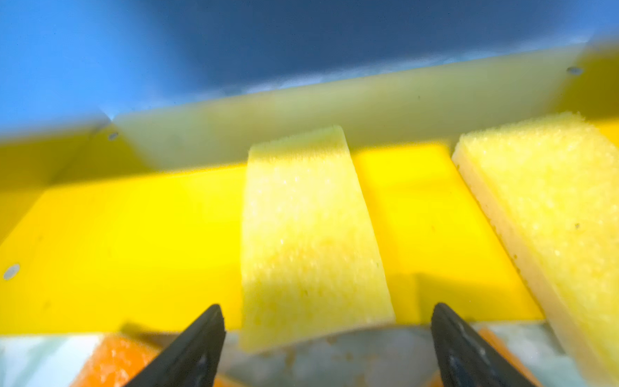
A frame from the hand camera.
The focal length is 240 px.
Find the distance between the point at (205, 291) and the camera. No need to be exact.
140 mm
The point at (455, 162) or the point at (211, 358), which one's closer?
the point at (211, 358)
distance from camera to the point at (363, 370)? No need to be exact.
114 mm
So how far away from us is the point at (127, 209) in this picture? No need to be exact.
187 mm
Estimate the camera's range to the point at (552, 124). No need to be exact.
132 mm
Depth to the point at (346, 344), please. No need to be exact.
121 mm
